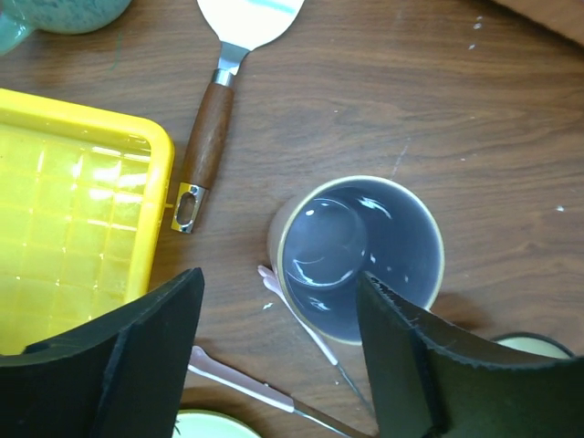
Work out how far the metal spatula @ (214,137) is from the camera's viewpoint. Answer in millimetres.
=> ~258 millimetres.
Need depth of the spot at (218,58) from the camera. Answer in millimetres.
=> ~278 millimetres.
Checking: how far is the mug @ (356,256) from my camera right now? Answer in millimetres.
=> ~286 millimetres.
